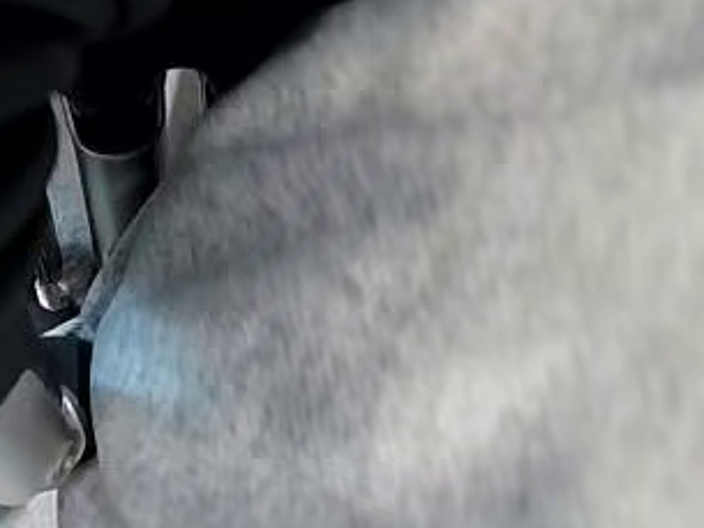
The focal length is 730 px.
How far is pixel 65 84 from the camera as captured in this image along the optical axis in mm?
70

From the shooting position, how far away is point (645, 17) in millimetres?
95

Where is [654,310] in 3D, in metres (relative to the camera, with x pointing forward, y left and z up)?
(0.089, -0.033, -0.005)

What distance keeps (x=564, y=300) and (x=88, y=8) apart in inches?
2.46

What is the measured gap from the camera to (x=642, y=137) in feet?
0.309

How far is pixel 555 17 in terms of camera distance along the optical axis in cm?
9.6

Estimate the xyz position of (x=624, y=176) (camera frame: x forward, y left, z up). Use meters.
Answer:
(0.094, -0.031, 0.010)

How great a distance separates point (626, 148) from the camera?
9.4 centimetres

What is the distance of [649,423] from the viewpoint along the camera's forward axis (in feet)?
0.280

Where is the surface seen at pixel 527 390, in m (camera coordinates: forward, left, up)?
(0.091, -0.020, -0.015)

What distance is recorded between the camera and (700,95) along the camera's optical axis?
0.307 feet

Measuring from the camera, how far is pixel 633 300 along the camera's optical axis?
9.0 cm

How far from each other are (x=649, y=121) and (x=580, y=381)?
0.032 meters

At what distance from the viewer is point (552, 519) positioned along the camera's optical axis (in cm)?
8.6

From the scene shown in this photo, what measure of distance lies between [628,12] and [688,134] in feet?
0.053
